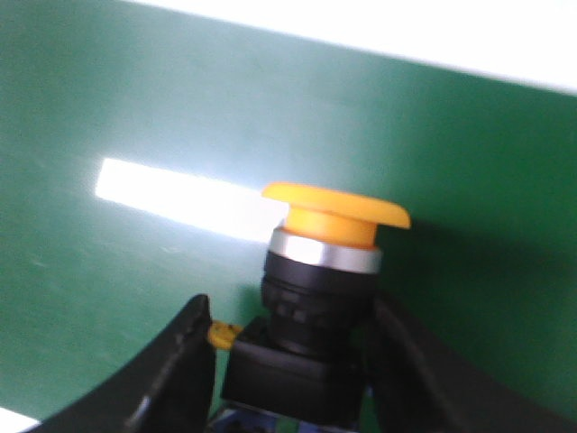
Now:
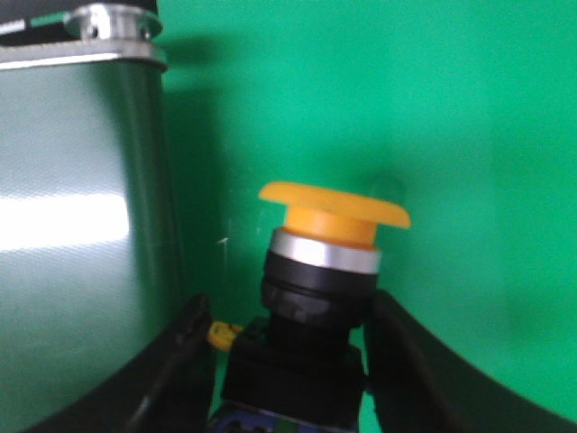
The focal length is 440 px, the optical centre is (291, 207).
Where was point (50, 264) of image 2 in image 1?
out of view
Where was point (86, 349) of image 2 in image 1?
out of view
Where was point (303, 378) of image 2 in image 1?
moved
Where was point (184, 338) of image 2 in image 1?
on the gripper
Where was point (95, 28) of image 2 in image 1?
out of view
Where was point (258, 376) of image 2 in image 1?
moved
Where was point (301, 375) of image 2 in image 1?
moved
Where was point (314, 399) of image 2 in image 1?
moved
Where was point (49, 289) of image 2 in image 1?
out of view
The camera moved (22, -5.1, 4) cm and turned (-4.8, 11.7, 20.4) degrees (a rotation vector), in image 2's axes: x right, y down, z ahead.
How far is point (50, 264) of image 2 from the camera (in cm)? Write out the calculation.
Same point in image 1: out of view, so can't triangulate
Estimated depth ≈ 12.6 cm
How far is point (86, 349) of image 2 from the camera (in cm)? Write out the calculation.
Same point in image 1: out of view, so can't triangulate
Estimated depth ≈ 12.7 cm
